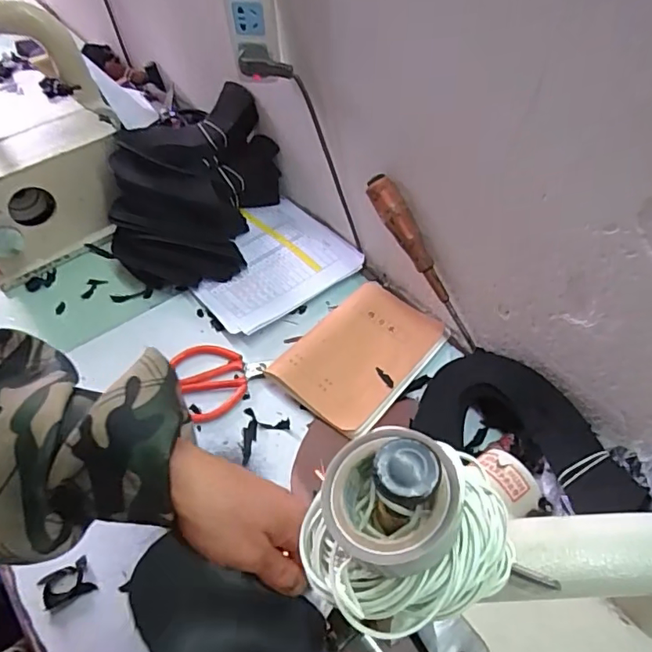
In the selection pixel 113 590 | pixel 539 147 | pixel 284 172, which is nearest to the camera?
pixel 539 147

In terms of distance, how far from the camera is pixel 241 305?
716 mm

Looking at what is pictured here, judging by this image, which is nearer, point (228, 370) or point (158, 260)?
point (228, 370)

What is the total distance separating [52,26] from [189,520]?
2.597ft

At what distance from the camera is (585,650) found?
1.040ft

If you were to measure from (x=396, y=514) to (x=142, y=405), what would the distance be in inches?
6.97

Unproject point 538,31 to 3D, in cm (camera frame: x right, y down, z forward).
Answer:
(17.7, -24.2, 43.9)

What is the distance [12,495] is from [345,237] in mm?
579

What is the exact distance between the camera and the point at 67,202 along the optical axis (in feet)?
2.545

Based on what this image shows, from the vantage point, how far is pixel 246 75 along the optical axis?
0.645m

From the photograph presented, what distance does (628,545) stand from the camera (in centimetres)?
25.5

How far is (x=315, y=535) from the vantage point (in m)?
0.201

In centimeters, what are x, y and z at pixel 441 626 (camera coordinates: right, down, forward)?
(7.7, 19.9, 33.2)

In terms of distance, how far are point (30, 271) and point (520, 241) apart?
66.7cm

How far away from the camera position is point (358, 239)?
0.746 metres

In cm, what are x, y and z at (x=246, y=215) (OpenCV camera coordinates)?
(-11.7, -16.6, 82.3)

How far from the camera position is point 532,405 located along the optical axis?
527mm

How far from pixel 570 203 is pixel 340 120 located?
1.017 feet

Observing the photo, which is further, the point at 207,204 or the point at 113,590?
the point at 207,204

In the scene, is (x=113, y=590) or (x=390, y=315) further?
(x=390, y=315)

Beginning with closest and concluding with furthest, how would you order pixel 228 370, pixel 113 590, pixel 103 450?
pixel 103 450 < pixel 113 590 < pixel 228 370

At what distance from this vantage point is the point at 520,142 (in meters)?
0.447

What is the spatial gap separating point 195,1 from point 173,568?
883mm
